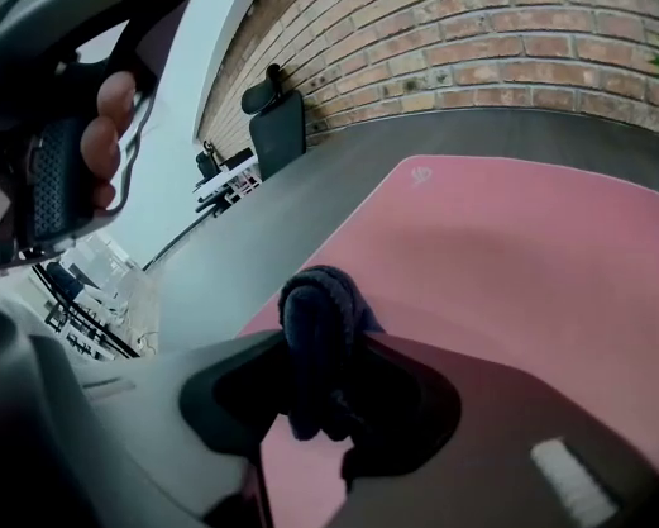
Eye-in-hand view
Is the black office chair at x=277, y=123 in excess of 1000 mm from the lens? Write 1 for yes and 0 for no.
0

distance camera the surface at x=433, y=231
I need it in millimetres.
About 167 mm.

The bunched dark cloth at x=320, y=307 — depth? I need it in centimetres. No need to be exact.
About 9 cm.

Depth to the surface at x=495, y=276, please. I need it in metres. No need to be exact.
About 0.12 m.

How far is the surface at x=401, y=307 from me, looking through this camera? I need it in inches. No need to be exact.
About 5 in.

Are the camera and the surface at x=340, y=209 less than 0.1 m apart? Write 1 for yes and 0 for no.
0

